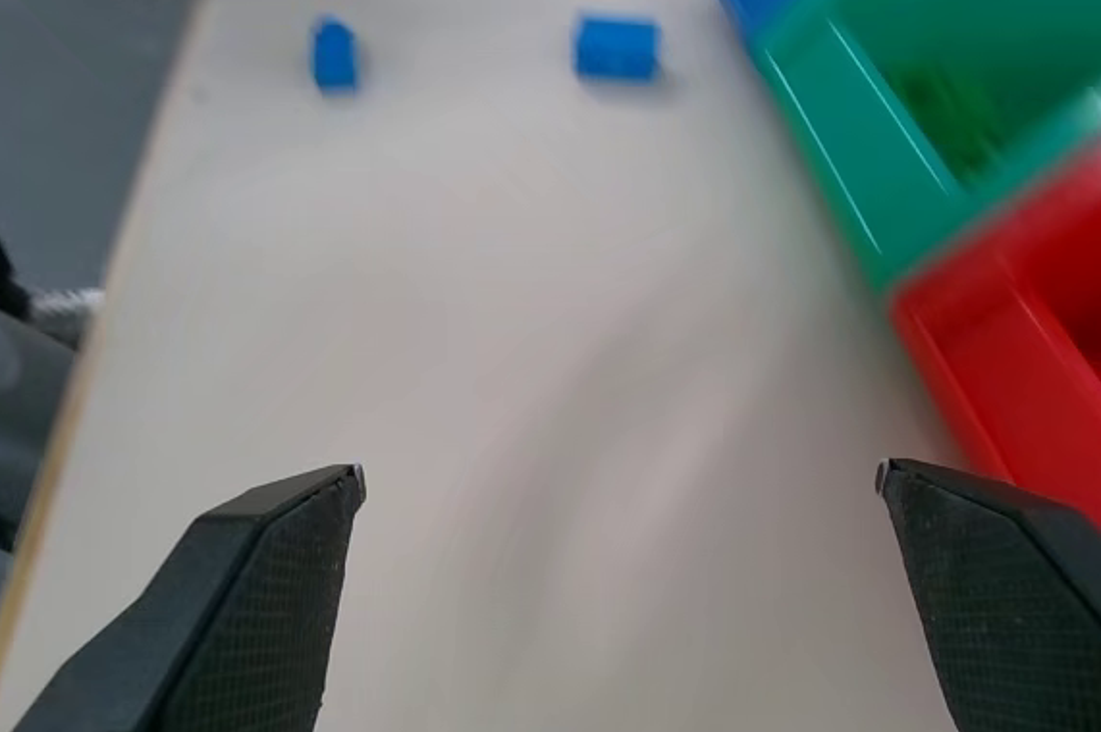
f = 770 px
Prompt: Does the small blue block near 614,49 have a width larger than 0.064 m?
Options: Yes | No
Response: No

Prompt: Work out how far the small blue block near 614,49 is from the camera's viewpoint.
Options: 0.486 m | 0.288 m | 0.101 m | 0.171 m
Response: 0.288 m

